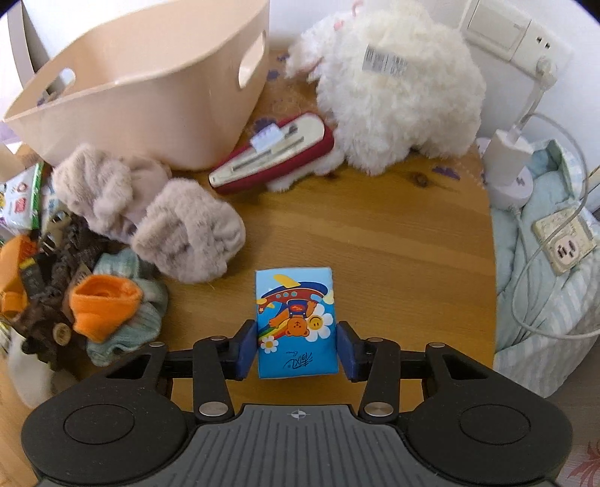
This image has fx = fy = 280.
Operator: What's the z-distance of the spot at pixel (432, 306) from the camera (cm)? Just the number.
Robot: 19.9
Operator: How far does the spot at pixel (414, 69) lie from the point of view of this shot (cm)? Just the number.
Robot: 14.8
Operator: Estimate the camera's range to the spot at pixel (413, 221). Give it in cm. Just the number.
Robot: 22.3
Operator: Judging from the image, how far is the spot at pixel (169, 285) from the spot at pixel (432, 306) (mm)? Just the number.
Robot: 203
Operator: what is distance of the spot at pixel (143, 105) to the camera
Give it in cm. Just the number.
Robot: 14.0
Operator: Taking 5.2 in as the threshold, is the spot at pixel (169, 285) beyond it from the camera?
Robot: yes
